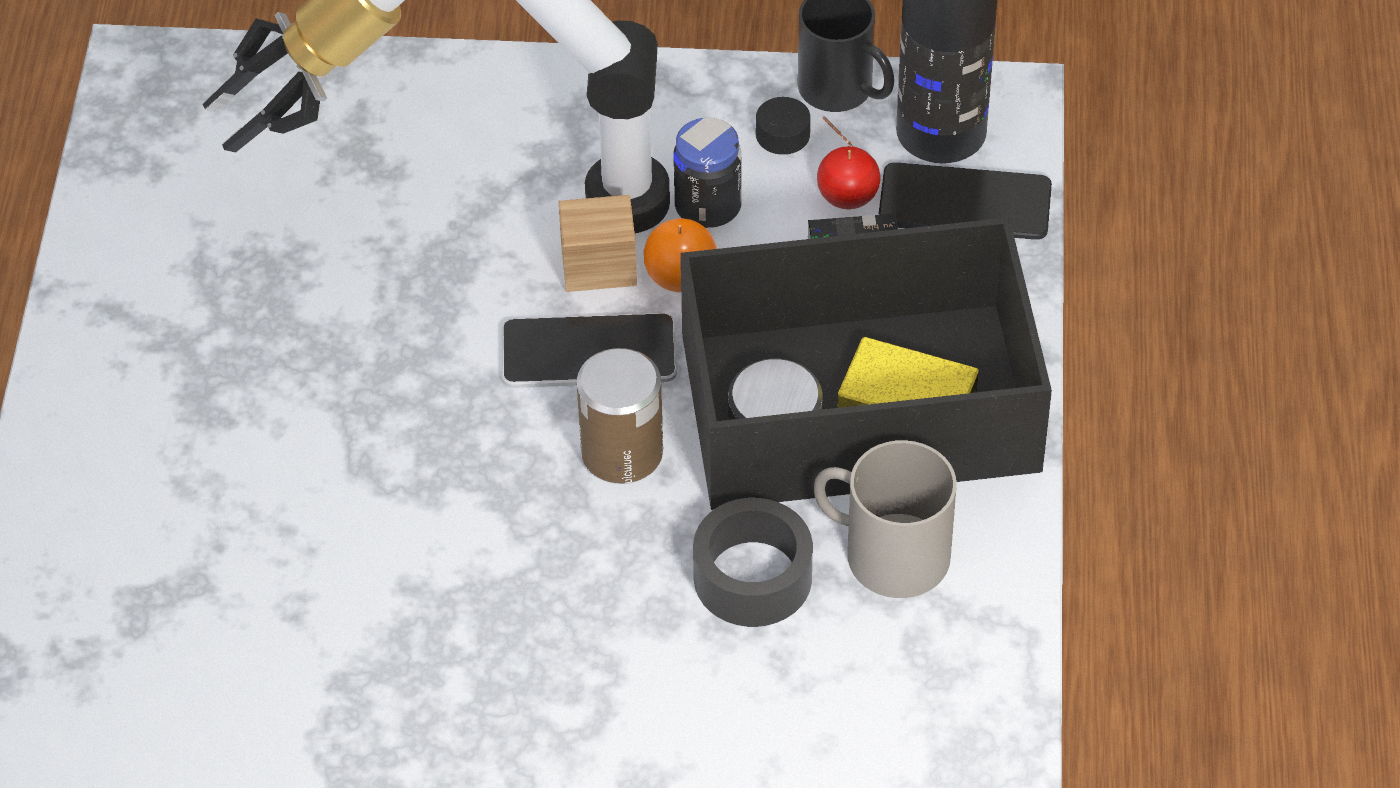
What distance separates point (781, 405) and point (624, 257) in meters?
0.222

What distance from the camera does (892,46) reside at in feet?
14.100

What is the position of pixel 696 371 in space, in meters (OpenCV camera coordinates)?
(-0.003, -0.020, 3.086)

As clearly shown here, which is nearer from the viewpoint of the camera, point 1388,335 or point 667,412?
point 667,412

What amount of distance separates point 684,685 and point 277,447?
450mm

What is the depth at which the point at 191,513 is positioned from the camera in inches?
122.09

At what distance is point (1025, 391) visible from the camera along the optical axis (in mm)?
3023

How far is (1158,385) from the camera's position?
13.021 ft

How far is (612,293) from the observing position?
3.251 meters

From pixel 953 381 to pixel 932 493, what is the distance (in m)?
0.141

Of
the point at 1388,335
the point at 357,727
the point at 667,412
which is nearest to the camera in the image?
the point at 357,727

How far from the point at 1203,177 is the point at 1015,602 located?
4.115 feet

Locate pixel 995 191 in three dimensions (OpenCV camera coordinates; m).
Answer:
(0.281, -0.193, 3.313)

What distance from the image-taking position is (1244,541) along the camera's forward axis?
3.834m

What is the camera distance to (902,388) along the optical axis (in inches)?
123.52

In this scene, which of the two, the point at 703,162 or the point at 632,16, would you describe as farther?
the point at 632,16

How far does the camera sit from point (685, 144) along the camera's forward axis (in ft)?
10.621

